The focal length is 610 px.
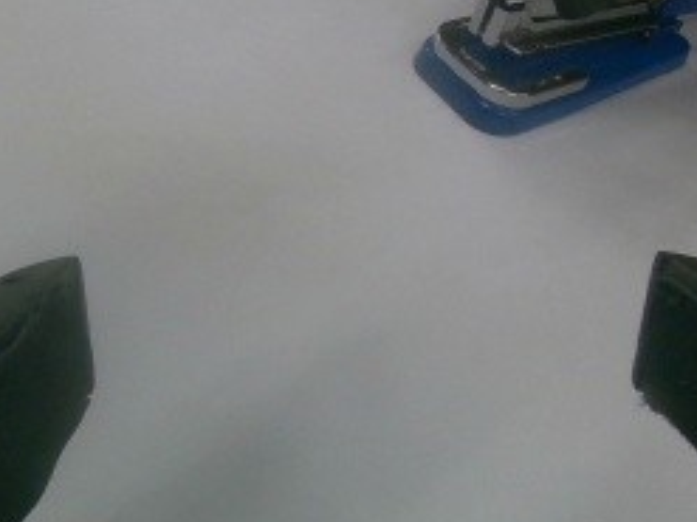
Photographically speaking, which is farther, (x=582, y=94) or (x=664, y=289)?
(x=582, y=94)

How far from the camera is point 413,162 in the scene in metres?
0.219

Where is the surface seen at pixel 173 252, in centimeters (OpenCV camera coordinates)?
(-5.1, -0.2, 17.4)

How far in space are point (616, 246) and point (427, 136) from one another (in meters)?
0.076

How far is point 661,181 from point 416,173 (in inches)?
3.87

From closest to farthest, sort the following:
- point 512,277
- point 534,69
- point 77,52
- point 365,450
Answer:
point 365,450, point 512,277, point 77,52, point 534,69

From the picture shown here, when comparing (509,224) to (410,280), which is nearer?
(410,280)

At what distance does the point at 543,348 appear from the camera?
0.181 m

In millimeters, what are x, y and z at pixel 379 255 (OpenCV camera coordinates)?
(9, -2, 190)

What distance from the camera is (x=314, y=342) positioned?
0.546 ft

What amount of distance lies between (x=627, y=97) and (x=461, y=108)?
0.086m

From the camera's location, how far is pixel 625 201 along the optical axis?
229 mm

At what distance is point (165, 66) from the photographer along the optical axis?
0.225 m

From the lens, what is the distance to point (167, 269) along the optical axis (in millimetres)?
171

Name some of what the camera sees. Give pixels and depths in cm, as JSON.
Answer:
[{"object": "stapler", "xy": [551, 60], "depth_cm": 24.6}]

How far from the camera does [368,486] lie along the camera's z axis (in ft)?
0.478

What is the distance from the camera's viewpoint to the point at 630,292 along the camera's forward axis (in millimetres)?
202

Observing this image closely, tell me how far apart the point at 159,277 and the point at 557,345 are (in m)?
0.116
